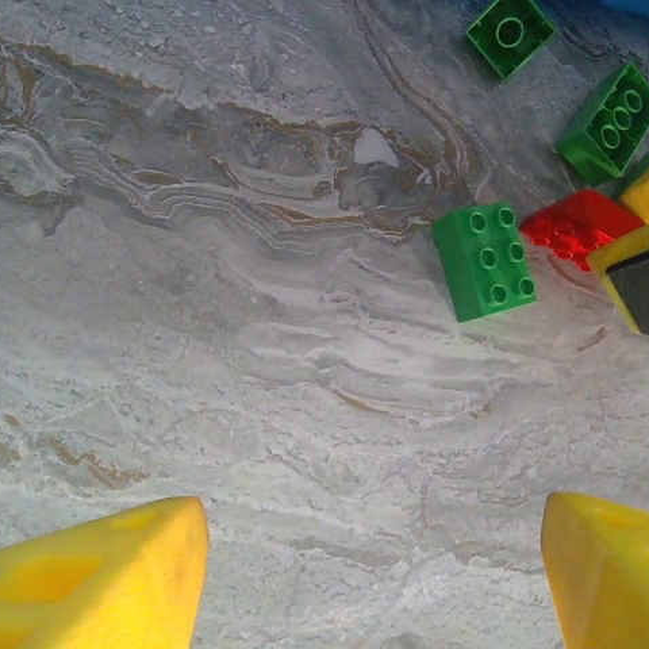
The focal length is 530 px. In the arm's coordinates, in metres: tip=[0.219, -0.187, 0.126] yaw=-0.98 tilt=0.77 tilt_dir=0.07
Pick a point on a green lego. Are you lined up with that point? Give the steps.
Green lego: at (484, 260)
Where the gripper would land if lowered vertically: (238, 477)
Gap right in the image ≈ 0.098 m
Gap up in the image ≈ 0.090 m
Image right, in the arm's axes = (cos(yaw), sin(yaw)) = (cos(-0.98), sin(-0.98)) = (0.557, -0.830)
Image up, in the arm's axes = (-sin(yaw), cos(yaw)) = (0.830, 0.557)
Move = gap right × image right + gap up × image up = 0.098 × (0.557, -0.830) + 0.090 × (0.830, 0.557) = (0.129, -0.031) m
New position = tip + move = (0.219, -0.187) + (0.129, -0.031) = (0.348, -0.218) m
Distance to move = √(0.129² + (-0.031)²) = 0.133 m
Lined up (within 0.02 m)? 0.133 ≥ 0.02, so no
